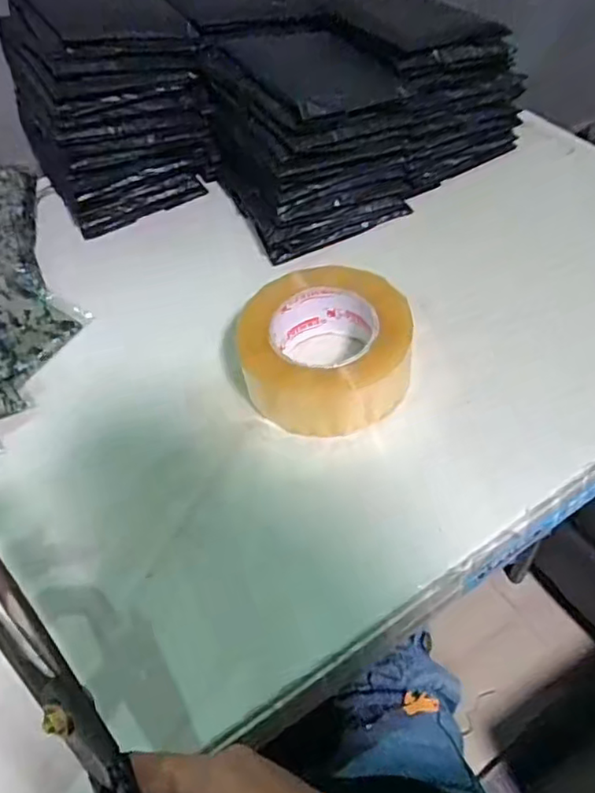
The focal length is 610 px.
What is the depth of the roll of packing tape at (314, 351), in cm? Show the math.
Edges: (236, 351), (411, 351)
Actual size ~ 13.1 cm
Size in pixels = 411 - 236 = 175 px
Depth = focal length * actual size / size in pixels = 610 * 13.1 / 175 = 45.7 cm
